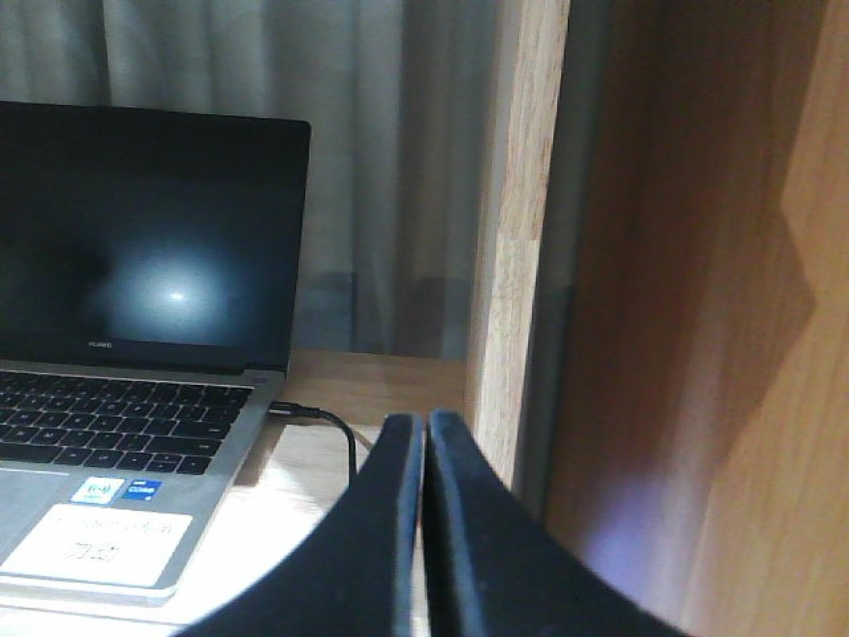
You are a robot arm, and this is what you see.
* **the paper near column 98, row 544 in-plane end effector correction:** 17.2 centimeters left / 18.1 centimeters down
